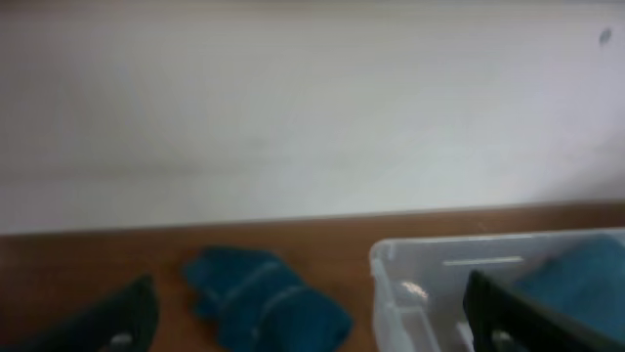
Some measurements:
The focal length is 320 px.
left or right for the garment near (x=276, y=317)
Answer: Going by the photo, left.
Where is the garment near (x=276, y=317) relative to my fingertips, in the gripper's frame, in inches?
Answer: You'd move 1.7 in left, 9.4 in down and 7.5 in forward.
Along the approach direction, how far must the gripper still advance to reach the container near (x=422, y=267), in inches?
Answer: Approx. 9.6 in.
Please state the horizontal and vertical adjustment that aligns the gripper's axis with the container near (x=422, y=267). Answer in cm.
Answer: You'd move 14.0 cm right and 21.2 cm down.
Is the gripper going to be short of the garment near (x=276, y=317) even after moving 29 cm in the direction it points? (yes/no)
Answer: no
